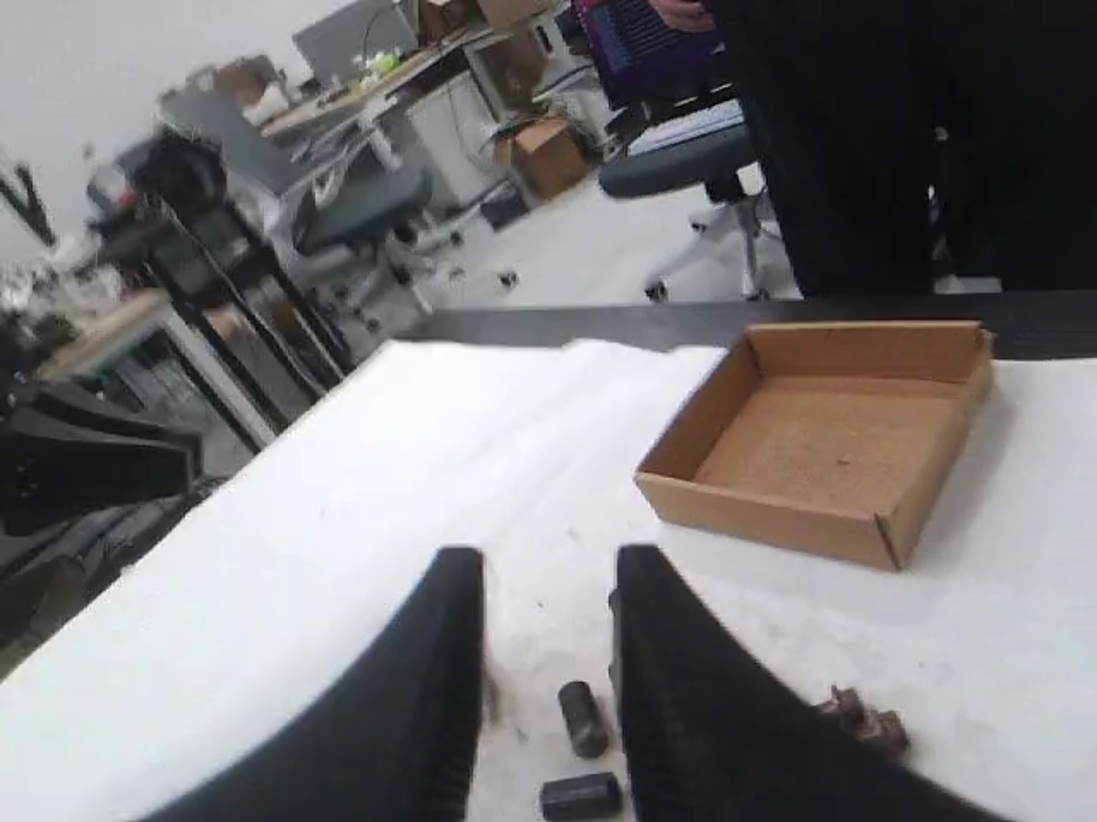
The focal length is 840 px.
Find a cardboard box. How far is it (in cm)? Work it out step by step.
Position in the image: (820, 437)
Edges: (695, 395), (956, 452)
Span in the image = √((956 - 695)² + (452 - 395)²) = 267 px
Real span ≈ 16.0 cm
Distance from the camera = focal length × real span / span in the image = 840 × 16.0 / 267 = 50.3 cm
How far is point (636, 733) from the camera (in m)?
0.102
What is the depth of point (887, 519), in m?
0.400
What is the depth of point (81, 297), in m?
1.908
